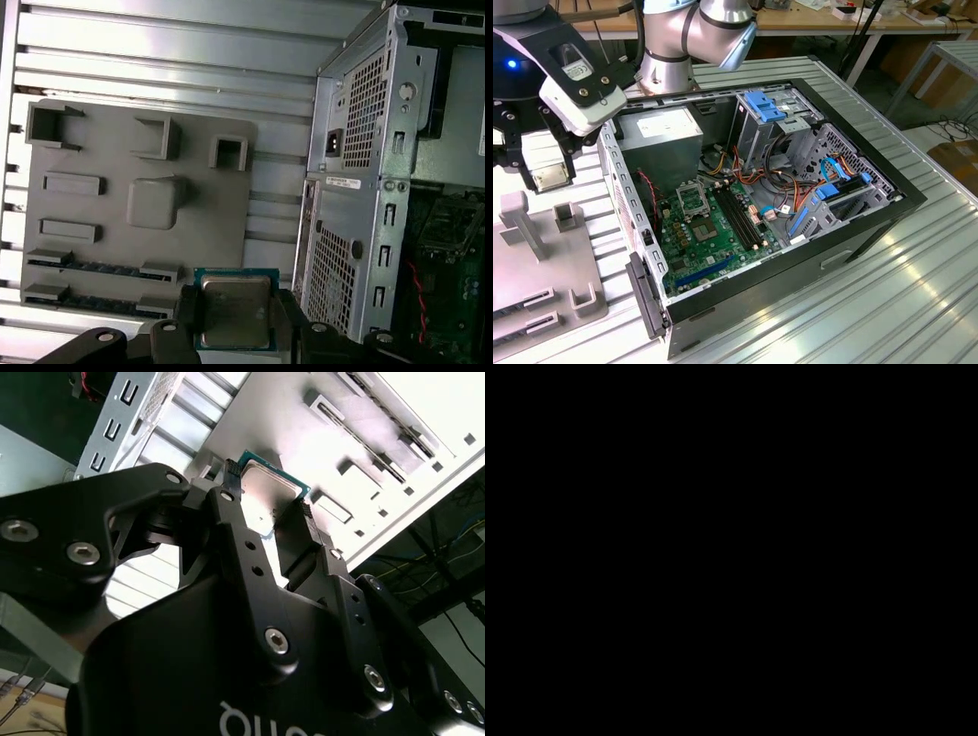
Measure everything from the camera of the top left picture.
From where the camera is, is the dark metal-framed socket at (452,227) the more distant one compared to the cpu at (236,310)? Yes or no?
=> yes
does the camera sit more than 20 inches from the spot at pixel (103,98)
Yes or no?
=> no
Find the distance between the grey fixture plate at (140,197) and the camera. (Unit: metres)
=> Around 0.214 metres.
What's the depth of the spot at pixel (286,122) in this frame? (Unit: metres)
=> Looks like 0.362 metres.
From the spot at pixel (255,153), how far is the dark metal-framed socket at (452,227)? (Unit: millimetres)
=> They're about 202 millimetres apart.
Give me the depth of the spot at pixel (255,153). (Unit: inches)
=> It's 14.2 inches away.
